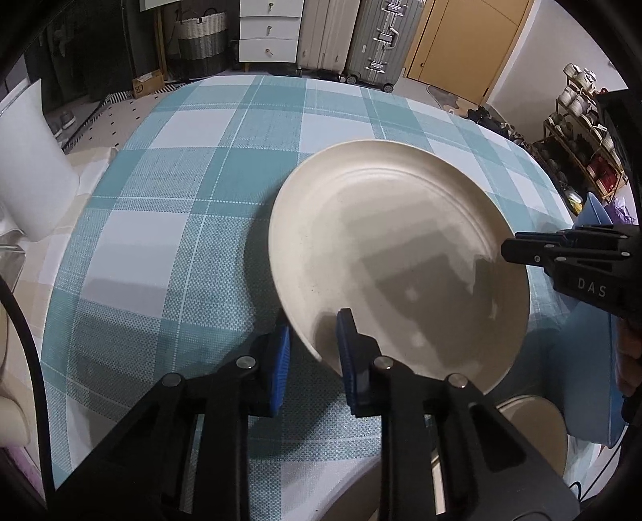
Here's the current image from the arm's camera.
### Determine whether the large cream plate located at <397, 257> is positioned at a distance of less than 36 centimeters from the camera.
Yes

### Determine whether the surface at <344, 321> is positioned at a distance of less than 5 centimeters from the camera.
No

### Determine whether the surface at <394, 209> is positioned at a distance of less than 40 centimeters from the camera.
Yes

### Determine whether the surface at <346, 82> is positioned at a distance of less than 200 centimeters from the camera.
Yes

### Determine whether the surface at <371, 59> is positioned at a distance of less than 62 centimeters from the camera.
No

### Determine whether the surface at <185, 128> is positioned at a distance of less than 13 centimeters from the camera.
No

